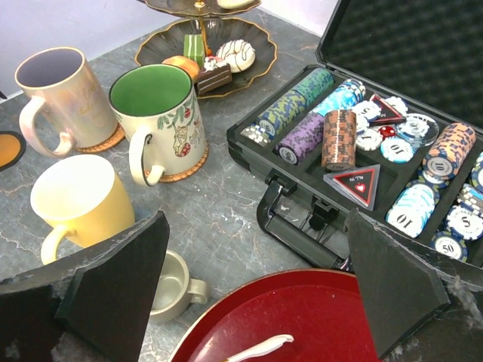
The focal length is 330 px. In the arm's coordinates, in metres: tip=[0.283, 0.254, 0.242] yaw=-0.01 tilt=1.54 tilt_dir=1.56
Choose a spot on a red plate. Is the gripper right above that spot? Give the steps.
Red plate: pixel (300, 303)
Going straight down, the gripper lands at: (261, 335)
Offset right in the picture ≈ 0.042 m
Offset up in the picture ≈ 0.031 m
Picture right, in the arm's axes = (cos(yaw), sin(yaw)) = (cos(-0.01), sin(-0.01)) = (1.000, -0.010)
Picture up, in the arm's axes = (-sin(yaw), cos(yaw)) = (0.010, 1.000)
Move = offset right × picture right + offset up × picture up = 0.042 × (1.000, -0.010) + 0.031 × (0.010, 1.000) = (0.042, 0.031) m
New position = tip + move = (0.283, 0.254) + (0.042, 0.031) = (0.325, 0.285) m
Length of the move = √(0.042² + 0.031²) = 0.052 m
Lined up (within 0.02 m)? 0.052 ≥ 0.02, so no
